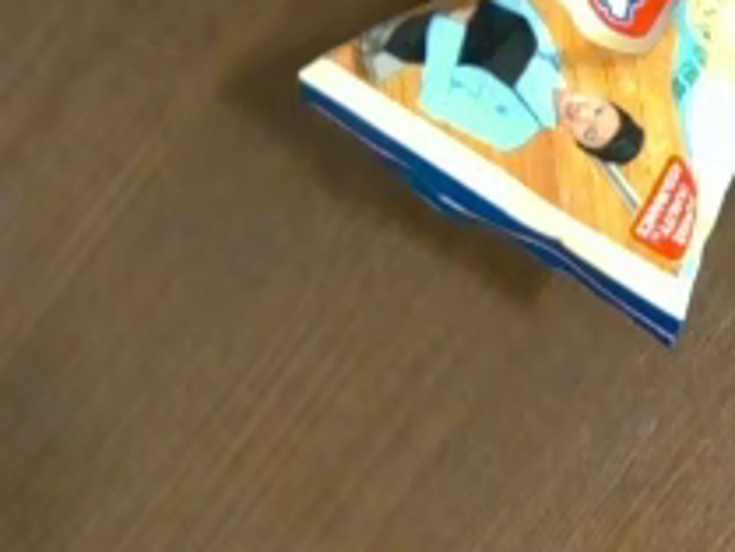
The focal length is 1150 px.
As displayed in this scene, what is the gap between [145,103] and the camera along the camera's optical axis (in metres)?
0.442

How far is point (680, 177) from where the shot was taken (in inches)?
12.65

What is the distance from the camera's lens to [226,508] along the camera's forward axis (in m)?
0.401

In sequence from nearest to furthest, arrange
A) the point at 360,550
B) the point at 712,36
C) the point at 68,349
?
1. the point at 712,36
2. the point at 360,550
3. the point at 68,349

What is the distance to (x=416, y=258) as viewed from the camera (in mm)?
400

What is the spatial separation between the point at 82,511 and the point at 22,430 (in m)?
0.037

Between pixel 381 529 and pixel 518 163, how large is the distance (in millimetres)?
135

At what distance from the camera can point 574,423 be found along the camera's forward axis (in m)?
0.373

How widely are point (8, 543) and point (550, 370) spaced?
193 millimetres

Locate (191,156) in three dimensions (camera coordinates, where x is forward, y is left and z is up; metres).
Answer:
(0.433, 0.060, 0.043)

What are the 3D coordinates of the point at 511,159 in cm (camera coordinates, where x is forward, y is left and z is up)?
(32.8, -4.2, 3.3)

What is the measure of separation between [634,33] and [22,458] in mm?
254

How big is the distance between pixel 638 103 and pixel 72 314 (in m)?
0.219

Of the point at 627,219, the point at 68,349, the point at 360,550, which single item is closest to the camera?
the point at 627,219

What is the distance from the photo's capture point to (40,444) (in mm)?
425

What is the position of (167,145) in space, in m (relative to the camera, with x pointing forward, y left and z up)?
(0.436, 0.069, 0.047)

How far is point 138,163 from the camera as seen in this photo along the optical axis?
43.8 centimetres

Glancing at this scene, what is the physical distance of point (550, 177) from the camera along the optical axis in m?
0.323

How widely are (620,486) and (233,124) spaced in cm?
18.9

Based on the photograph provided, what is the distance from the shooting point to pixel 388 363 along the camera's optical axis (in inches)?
15.57

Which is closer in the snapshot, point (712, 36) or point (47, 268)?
point (712, 36)

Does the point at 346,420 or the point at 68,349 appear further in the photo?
the point at 68,349
